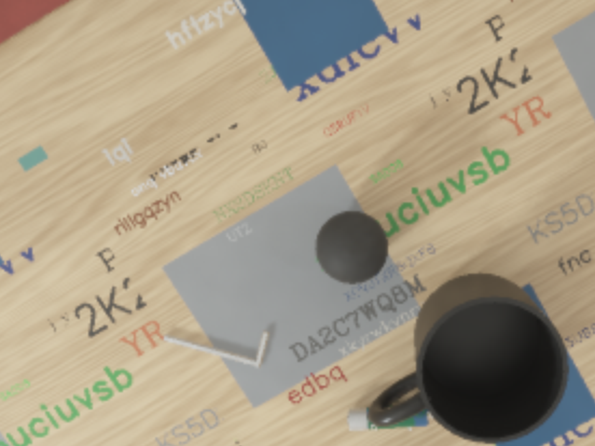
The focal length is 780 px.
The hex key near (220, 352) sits 49.3 cm from the camera.
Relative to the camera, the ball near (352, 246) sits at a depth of 43.6 cm.
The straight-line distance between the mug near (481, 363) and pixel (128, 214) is 23.5 cm.
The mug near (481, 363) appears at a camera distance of 47.1 cm.
